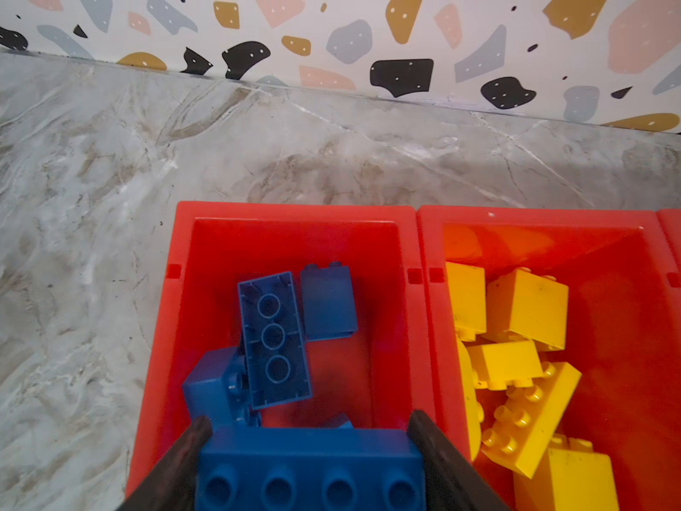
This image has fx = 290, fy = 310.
the surface at (23, 417) depth from viewpoint:
158 millimeters.
depth at the surface at (218, 402):
123 millimeters.
line length the surface at (530, 16) to the surface at (628, 239):
178 millimeters.
distance from the surface at (218, 402) to the surface at (18, 461):
158 millimeters.
depth reading for the surface at (530, 16):
243 millimeters.
measured distance the surface at (228, 142) to the surface at (296, 95):
78 millimeters.
the surface at (228, 142) depth from viewpoint:
244 millimeters.
depth diff the surface at (296, 95) - the surface at (628, 239):
105 millimeters.
